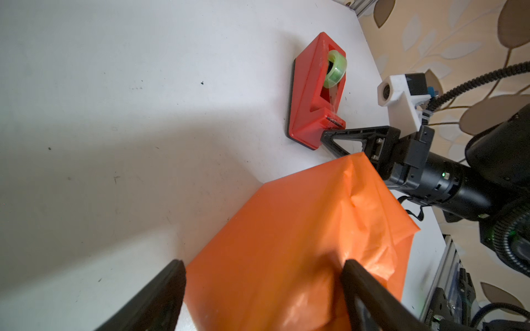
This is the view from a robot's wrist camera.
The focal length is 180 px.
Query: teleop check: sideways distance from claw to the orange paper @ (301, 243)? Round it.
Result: From here, 2 cm right.
